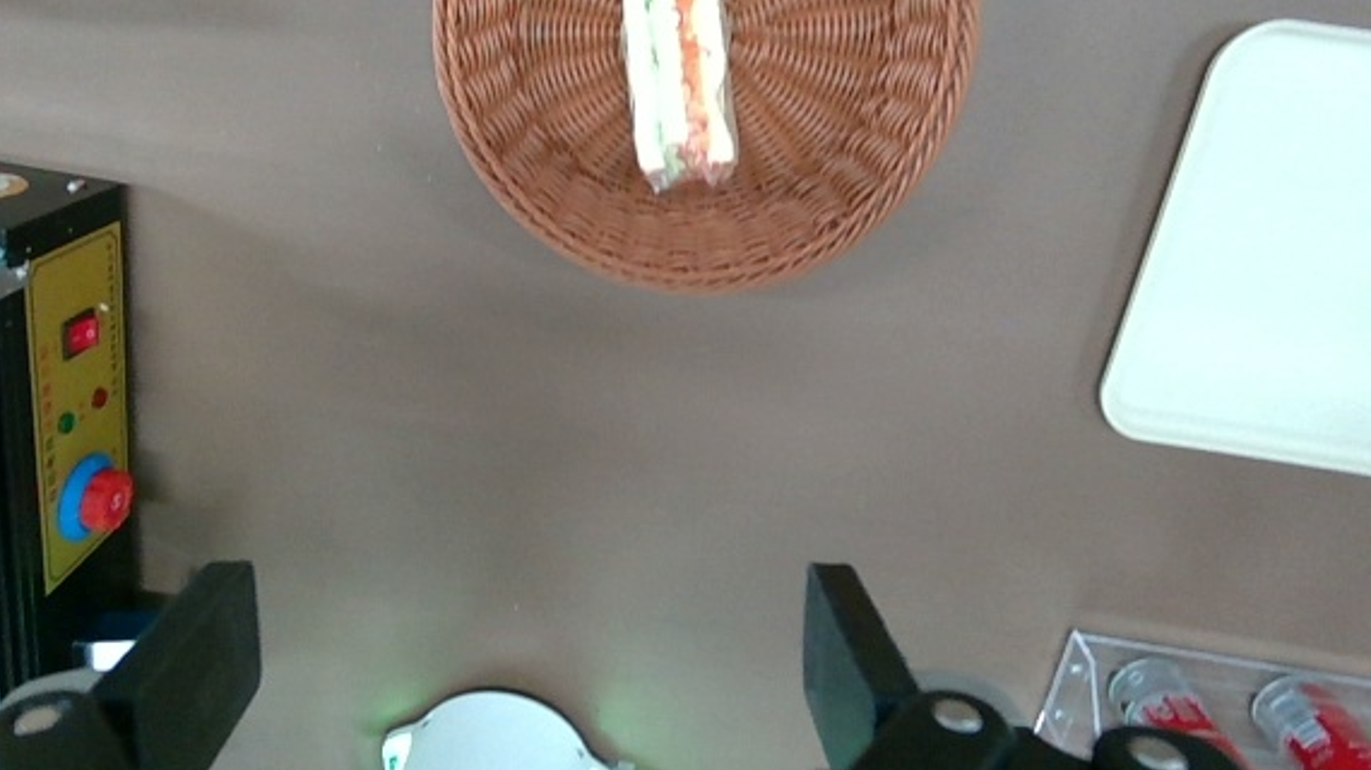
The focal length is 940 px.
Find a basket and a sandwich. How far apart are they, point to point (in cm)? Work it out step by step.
Basket: pixel (501, 51), depth: about 54.8 cm
Sandwich: pixel (679, 51), depth: about 48.0 cm
Offset across the image: about 10.1 cm
Depth offset = 54.8 - 48.0 = 6.8 cm
Total distance = sqrt(offset across the image^2 + depth offset^2) = sqrt(10.1^2 + 6.8^2) = 12.2 cm
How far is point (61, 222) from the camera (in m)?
0.555
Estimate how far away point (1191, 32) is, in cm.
53.0
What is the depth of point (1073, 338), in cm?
59.6
